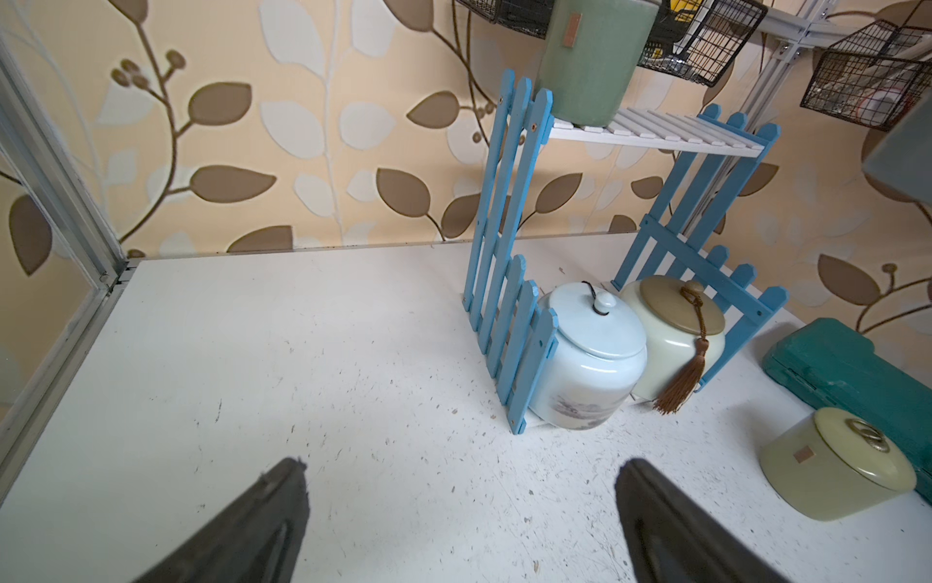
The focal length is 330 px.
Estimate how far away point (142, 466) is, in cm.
28.4
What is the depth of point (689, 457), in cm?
38.0
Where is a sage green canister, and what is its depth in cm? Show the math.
Pixel: (597, 33)
Edge pixels: (546, 40), (634, 69)
Size in the image = √((634 - 546)² + (69 - 40)²) = 93 px
Real size ≈ 7.4 cm
Depth = focal length · real size / size in the image = 330 · 7.4 / 93 = 26.3 cm
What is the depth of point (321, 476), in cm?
30.1
